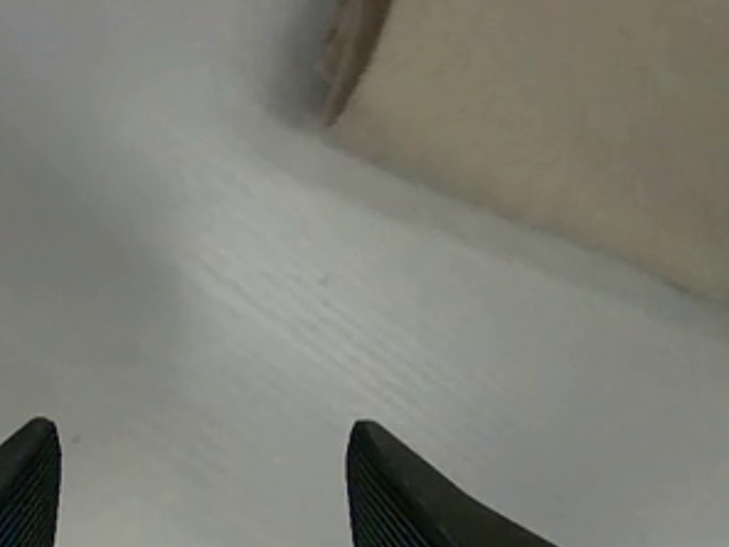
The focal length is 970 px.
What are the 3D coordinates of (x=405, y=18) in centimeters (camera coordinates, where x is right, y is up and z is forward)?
(0.8, 5.8, 22.7)

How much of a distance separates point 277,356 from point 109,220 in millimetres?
55

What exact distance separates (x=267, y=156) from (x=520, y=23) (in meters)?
0.07

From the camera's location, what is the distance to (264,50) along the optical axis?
237 mm

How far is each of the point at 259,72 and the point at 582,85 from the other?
0.258 ft

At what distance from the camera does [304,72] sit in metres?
0.24

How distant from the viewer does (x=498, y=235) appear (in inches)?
10.26

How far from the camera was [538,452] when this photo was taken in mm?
274

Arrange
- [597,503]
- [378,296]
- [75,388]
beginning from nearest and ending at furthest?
[75,388] < [378,296] < [597,503]

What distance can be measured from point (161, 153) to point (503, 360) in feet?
0.35

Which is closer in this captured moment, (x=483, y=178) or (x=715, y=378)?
(x=483, y=178)

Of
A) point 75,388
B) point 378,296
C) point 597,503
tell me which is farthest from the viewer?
point 597,503

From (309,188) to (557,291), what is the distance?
74 mm

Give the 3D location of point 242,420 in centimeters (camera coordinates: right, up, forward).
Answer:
(-3.2, -3.8, 24.8)

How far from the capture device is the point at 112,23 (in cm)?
22.6

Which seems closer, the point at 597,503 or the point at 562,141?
the point at 562,141

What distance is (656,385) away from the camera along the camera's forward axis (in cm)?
28.2

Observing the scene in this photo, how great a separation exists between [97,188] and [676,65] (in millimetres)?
144

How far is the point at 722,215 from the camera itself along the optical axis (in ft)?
0.85

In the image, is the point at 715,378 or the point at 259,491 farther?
the point at 715,378

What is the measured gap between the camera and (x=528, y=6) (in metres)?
0.24

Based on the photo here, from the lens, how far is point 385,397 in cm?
25.8

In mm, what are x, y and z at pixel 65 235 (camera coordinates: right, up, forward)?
(-73, 9, 229)
